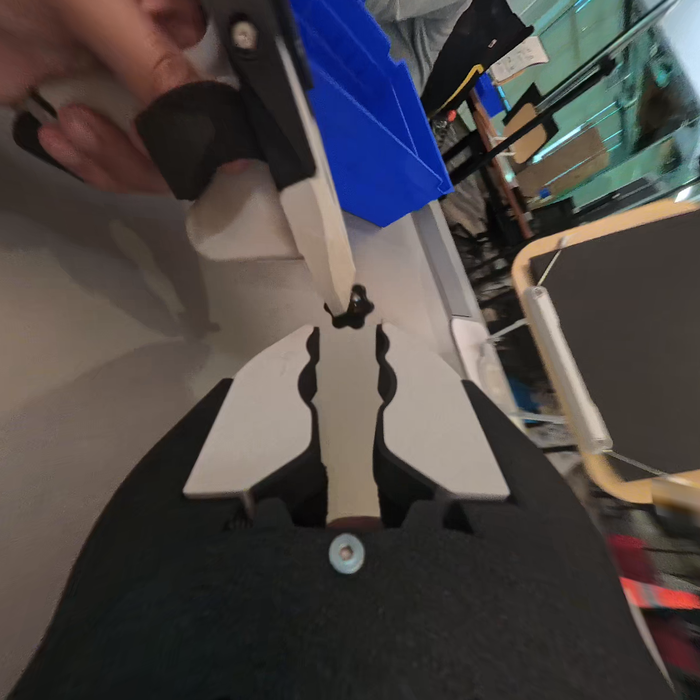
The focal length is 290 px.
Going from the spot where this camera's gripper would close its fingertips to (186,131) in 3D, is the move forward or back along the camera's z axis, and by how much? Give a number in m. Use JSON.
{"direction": "back", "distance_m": 0.051}

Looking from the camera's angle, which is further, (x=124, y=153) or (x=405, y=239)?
(x=405, y=239)

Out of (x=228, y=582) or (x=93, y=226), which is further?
(x=93, y=226)

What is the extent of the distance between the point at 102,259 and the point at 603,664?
0.231 metres

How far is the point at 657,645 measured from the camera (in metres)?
3.046

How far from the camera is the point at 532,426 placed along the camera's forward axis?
2.257 metres

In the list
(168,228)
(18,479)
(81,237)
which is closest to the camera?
(18,479)

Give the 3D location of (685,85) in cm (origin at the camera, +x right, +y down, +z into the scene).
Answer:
(424.6, -335.5, 372.0)

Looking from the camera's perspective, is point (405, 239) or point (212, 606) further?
point (405, 239)

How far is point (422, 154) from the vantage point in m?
0.389

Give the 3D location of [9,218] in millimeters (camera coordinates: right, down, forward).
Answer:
(-163, -63, 141)

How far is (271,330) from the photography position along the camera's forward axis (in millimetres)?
228

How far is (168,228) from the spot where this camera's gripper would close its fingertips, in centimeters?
15.0

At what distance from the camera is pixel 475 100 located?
7.261 feet

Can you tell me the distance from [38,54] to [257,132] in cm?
8.0

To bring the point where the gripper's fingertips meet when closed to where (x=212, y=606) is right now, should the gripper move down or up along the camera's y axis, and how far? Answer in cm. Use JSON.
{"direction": "down", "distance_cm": 4.8}

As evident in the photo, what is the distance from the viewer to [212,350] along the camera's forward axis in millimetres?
190

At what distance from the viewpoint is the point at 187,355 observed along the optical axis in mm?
179

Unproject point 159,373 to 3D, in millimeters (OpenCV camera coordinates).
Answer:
(-107, 13, 165)

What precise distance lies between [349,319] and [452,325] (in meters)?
0.386

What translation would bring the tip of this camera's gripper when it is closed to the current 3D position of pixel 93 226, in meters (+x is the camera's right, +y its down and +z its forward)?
(-0.144, -0.059, 0.022)

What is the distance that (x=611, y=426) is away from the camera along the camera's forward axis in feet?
1.118

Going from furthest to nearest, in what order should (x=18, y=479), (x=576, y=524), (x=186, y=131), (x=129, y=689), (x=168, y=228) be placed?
(x=168, y=228) → (x=18, y=479) → (x=186, y=131) → (x=576, y=524) → (x=129, y=689)

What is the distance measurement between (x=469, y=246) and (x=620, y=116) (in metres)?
4.498

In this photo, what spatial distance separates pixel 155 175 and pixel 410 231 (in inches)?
16.98

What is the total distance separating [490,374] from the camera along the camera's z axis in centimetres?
51.6

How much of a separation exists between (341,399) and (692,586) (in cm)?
561.4
